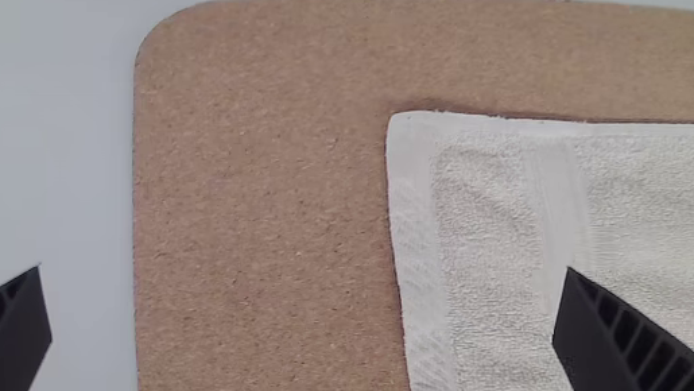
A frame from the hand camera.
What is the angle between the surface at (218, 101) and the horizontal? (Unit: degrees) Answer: About 1 degree.
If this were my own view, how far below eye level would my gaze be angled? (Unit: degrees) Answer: About 65 degrees.
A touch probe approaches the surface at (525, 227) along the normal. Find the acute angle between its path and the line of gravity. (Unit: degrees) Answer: About 0 degrees.
